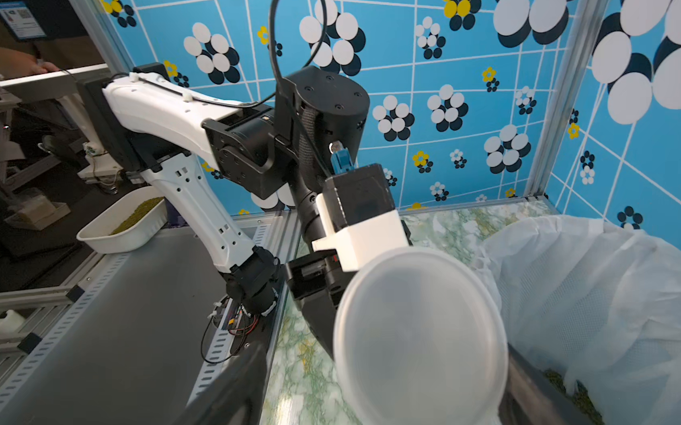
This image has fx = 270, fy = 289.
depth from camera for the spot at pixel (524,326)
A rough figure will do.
39 cm
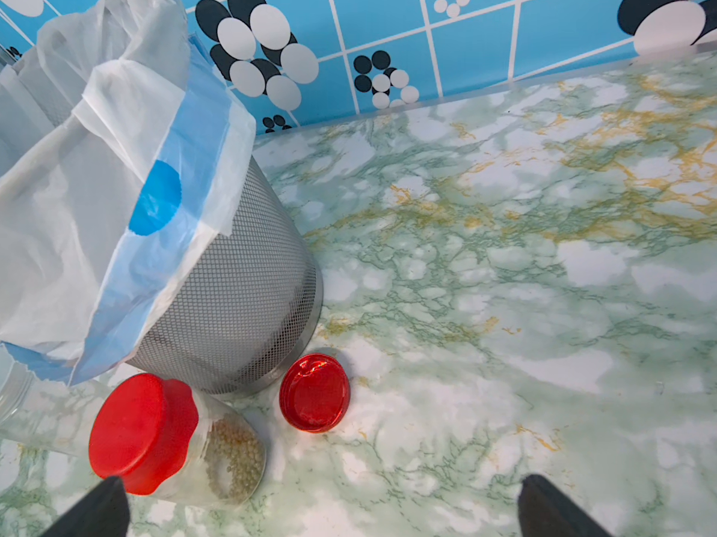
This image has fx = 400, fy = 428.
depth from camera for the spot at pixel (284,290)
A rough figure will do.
36 cm
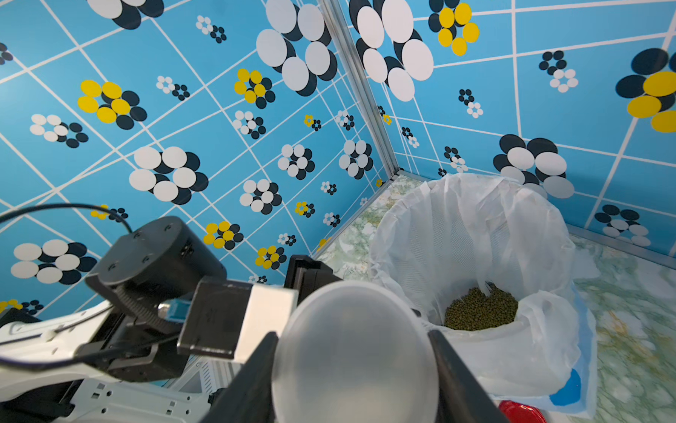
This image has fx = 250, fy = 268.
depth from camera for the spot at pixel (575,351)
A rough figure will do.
22 cm
